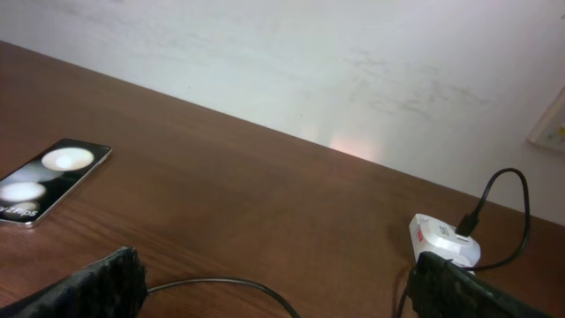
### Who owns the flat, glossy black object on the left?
The photo cannot show that.

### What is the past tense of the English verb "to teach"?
Taught.

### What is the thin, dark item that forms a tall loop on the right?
A cable.

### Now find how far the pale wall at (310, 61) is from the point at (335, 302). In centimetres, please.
My estimate is 43.4 centimeters.

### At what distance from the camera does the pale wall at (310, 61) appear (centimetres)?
It's about 56.5 centimeters away.

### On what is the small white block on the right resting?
The small white block is resting on a brown surface.

